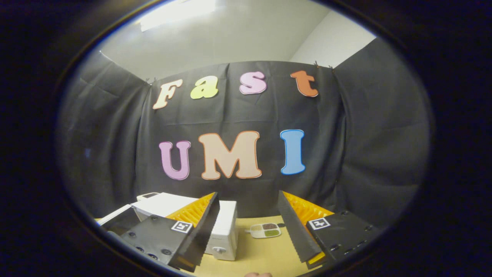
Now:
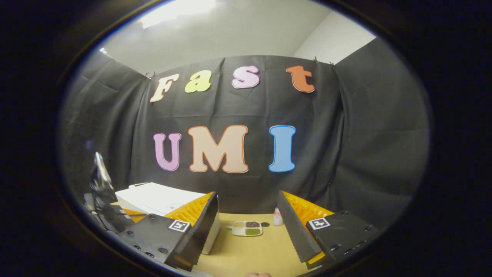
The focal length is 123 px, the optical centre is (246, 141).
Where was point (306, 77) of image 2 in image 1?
[310, 81]
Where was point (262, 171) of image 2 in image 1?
[275, 174]
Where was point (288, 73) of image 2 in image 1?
[293, 78]
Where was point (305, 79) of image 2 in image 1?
[309, 84]
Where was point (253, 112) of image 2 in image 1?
[263, 118]
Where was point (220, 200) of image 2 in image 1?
[237, 206]
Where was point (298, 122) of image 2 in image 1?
[305, 125]
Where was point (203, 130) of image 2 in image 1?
[214, 137]
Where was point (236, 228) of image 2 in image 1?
[255, 231]
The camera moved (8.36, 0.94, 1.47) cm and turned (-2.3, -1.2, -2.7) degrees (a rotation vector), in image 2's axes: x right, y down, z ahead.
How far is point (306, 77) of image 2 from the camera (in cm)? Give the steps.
Same point in image 1: (310, 81)
Lens distortion: too large to triangulate
Estimated depth: about 68.4 cm
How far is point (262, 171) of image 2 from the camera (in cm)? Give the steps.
Same point in image 1: (275, 174)
Lens distortion: too large to triangulate
Estimated depth: about 66.4 cm
